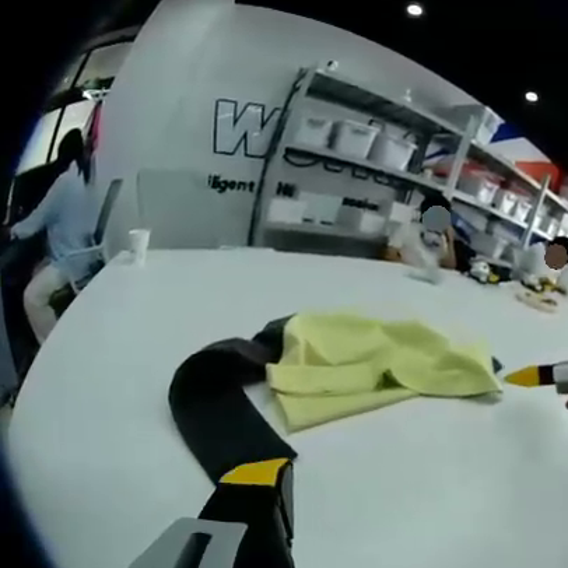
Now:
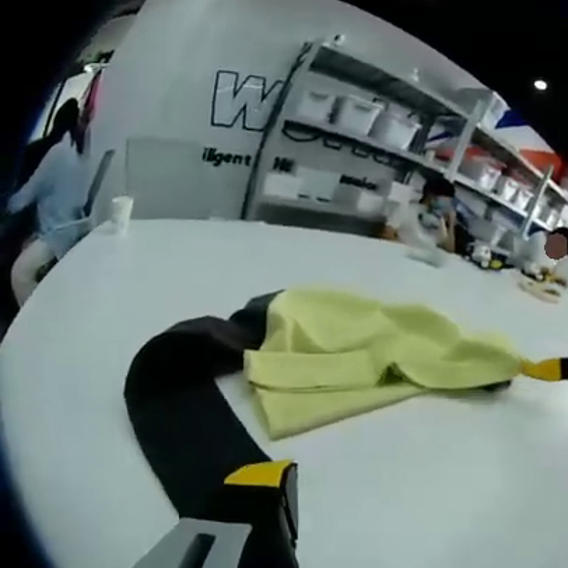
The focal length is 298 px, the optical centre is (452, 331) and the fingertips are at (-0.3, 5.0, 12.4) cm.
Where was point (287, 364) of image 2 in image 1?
[301, 374]
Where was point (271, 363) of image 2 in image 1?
[288, 374]
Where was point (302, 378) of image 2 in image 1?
[314, 385]
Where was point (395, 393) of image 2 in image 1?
[393, 396]
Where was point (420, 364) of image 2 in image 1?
[414, 372]
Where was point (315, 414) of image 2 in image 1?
[325, 413]
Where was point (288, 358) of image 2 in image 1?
[302, 370]
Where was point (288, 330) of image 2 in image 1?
[301, 348]
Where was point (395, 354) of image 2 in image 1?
[391, 364]
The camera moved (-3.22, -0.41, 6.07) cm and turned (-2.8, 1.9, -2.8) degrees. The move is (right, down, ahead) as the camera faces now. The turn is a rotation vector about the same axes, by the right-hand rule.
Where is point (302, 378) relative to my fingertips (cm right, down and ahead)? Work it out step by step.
Match in image 1: (314, 385)
Lens distortion: too large to triangulate
Depth by eye ≈ 25.2 cm
Right of the camera ≈ -14.1 cm
Down from the camera ≈ 4.4 cm
From the fingertips = (right, down, depth) - fingertips = (-14.1, 4.4, 25.2) - (-0.3, 5.0, 12.4) = (-13.8, -0.6, 12.8) cm
Would closing now pinch that exact spot? no
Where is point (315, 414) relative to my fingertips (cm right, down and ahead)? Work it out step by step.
Match in image 1: (325, 413)
Lens distortion: noticeable, but triangulation still works here
With the camera's turn undone = (325, 413) rotated by (2.8, -1.9, 2.8) degrees = (311, 392)
Parallax in y = 392 - 414 = -22 px
Pixels from centre = 392 - 331 = 61 px
Depth = (focal length · move down - pixels from centre · move ahead) / parallax = (298 · (-0.41) - 61 · 6.07) / (-22) = (-122.18 - 370.27) / (-22) = -492.45 / (-22) = 22.4 cm
Right of the camera ≈ -11.5 cm
Down from the camera ≈ 7.0 cm
From the fingertips = (right, down, depth) - fingertips = (-11.5, 7.0, 22.4) - (-0.3, 5.0, 12.4) = (-11.2, 2.0, 10.0) cm
Would closing now pinch that exact spot? no
